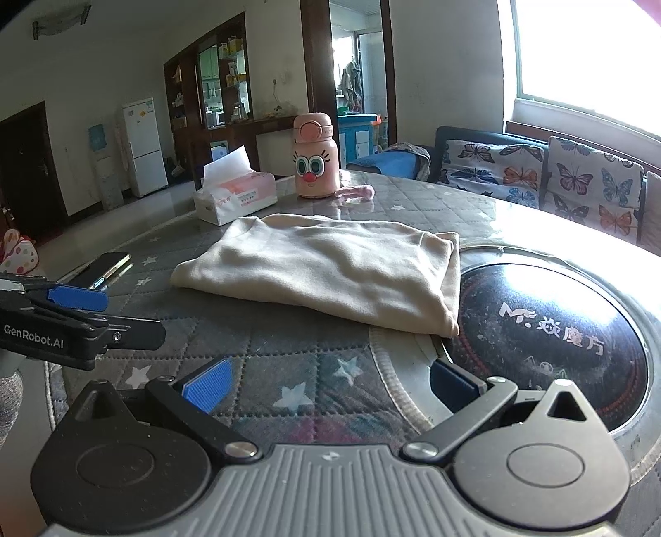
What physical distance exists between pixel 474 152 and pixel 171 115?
4544 mm

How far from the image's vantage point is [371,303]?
0.247 meters

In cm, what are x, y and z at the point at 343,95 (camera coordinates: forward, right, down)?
(351.2, 17.1, -253.1)

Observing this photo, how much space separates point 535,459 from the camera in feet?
0.151

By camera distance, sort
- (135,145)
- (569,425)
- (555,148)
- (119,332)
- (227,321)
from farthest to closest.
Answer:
1. (135,145)
2. (555,148)
3. (227,321)
4. (119,332)
5. (569,425)

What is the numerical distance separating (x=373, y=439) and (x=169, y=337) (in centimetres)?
19.5

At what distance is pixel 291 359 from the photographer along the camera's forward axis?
0.221 m

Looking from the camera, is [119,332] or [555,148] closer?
[119,332]

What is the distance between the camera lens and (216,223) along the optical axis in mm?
462

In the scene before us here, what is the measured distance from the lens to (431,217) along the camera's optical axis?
0.438 metres

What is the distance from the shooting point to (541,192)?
1.340m

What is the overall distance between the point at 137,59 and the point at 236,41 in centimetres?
213.4

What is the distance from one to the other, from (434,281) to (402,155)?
1534 mm

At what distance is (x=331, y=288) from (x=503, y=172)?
5.381ft

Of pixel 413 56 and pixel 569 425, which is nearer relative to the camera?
pixel 569 425

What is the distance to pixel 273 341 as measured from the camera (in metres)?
0.238

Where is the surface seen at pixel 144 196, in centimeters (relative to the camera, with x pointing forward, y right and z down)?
(380.7, -275.1, -133.8)

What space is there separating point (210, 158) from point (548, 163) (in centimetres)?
396.8

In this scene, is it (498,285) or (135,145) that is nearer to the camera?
(498,285)

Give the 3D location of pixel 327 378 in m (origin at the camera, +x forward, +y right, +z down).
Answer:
(0.203, -0.002, 0.063)

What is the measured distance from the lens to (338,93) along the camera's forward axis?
11.364 feet

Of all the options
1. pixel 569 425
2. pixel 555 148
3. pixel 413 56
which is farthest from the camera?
pixel 413 56

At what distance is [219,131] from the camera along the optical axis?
7.655ft
